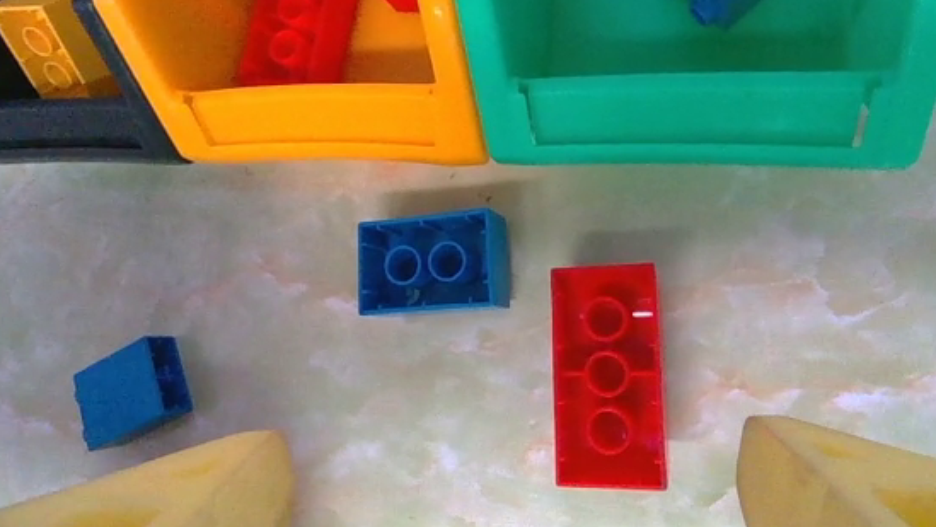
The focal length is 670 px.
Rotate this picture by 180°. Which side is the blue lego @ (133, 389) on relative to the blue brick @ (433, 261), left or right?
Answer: right
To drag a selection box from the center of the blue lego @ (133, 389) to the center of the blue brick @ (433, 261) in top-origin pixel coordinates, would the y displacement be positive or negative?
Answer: negative
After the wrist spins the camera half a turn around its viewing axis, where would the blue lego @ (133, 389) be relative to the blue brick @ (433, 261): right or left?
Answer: right
